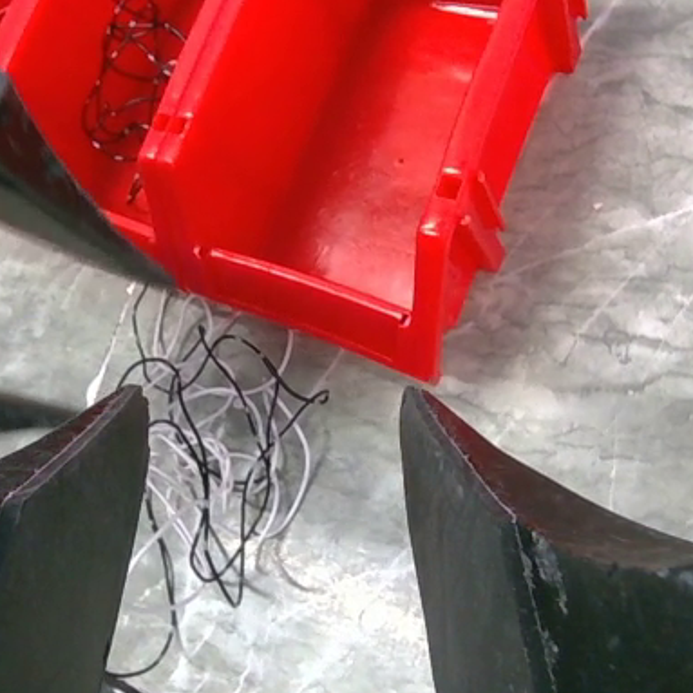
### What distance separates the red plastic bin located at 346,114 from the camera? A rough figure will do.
About 13 inches

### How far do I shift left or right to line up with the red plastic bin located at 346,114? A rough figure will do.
1 inch to the right

